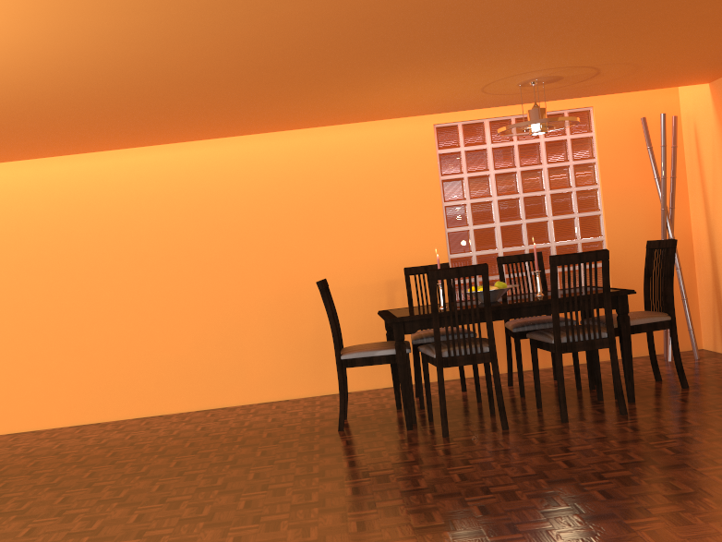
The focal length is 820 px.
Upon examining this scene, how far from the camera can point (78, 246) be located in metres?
5.40

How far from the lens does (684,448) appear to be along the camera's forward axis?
322cm

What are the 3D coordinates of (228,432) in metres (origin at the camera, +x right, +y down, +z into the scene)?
(-0.75, 0.91, 4.58)

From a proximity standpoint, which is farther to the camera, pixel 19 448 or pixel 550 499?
pixel 19 448

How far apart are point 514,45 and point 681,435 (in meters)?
1.79

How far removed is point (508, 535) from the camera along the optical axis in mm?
2489

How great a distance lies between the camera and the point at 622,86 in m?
4.88

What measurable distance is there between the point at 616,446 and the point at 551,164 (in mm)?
2635

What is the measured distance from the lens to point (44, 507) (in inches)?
135

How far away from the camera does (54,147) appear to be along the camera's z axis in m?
4.64

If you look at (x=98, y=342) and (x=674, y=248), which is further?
(x=98, y=342)

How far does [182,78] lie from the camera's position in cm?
341

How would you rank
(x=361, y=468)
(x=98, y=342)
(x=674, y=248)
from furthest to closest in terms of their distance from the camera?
(x=98, y=342), (x=674, y=248), (x=361, y=468)

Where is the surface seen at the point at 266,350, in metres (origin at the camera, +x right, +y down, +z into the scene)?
(-0.63, 0.53, 5.46)

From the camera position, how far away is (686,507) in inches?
101

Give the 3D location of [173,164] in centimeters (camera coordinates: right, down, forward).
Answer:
(-124, -70, 542)

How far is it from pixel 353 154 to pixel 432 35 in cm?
231

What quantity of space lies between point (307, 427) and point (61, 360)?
194 centimetres

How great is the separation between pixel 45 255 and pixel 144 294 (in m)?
0.69

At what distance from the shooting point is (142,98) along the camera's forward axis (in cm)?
368

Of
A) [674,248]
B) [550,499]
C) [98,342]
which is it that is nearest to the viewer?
[550,499]

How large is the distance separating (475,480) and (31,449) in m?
2.90

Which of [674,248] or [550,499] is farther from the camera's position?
[674,248]
